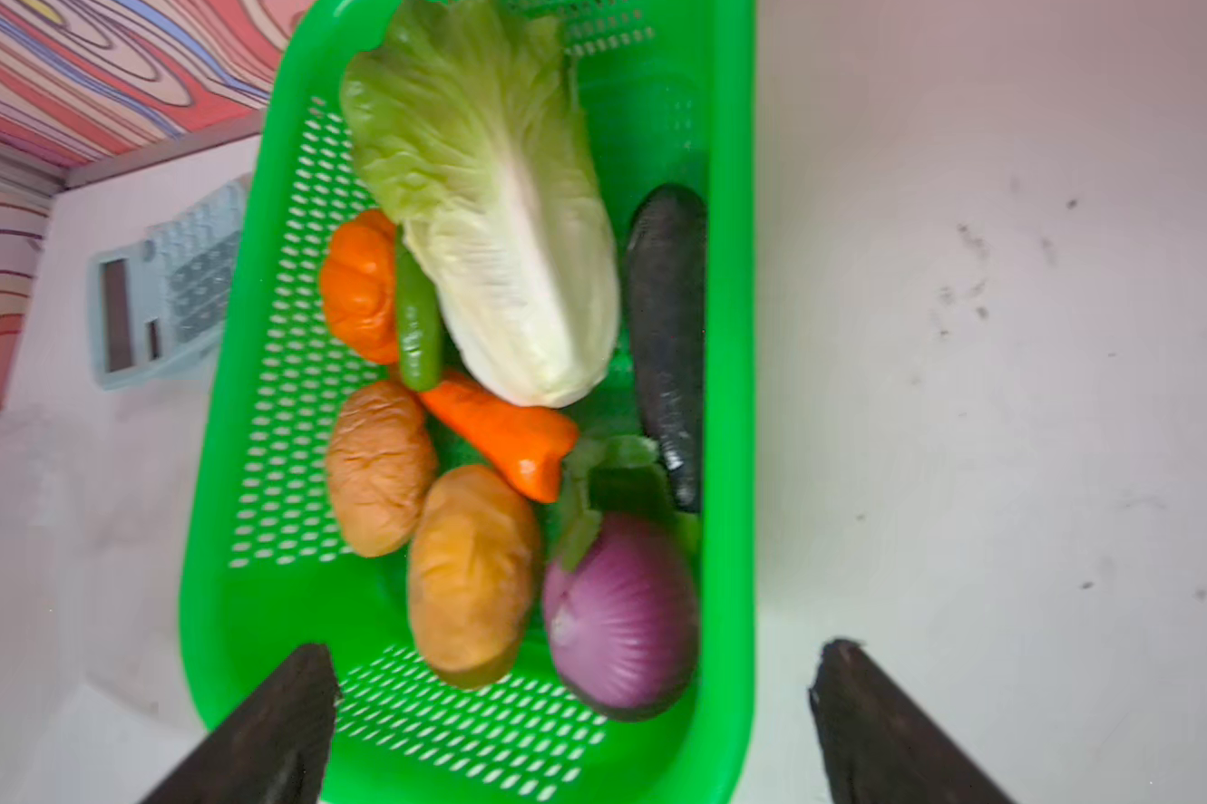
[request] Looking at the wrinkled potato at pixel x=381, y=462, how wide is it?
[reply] Approx. 2.2 inches
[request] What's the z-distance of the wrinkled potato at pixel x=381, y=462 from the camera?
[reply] Approx. 12.2 inches
